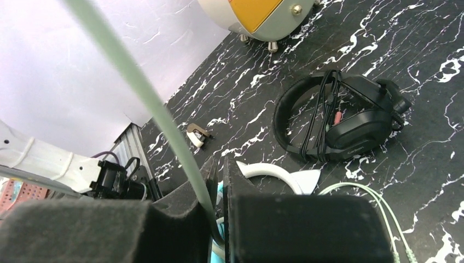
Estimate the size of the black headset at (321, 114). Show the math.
Actual size: about 19.6 cm
Endpoints: (276, 106), (399, 130)
Size in pixels = sqrt((399 - 276)^2 + (130 - 106)^2) = 125 px
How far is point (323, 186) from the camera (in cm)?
36.4
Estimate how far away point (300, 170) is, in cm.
39.8
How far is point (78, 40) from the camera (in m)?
0.629
